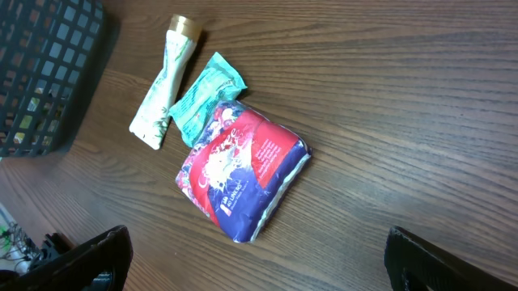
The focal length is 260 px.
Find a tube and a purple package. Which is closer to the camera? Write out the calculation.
Tube: pixel (150, 124), depth ≈ 42.6 cm
Purple package: pixel (248, 156), depth ≈ 28.4 cm
Compare the depths: 28.4 < 42.6
Answer: purple package
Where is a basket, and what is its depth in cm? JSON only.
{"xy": [51, 28], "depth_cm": 45.3}
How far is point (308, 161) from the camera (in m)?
0.311
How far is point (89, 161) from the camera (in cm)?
53.9
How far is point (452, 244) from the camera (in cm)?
23.4
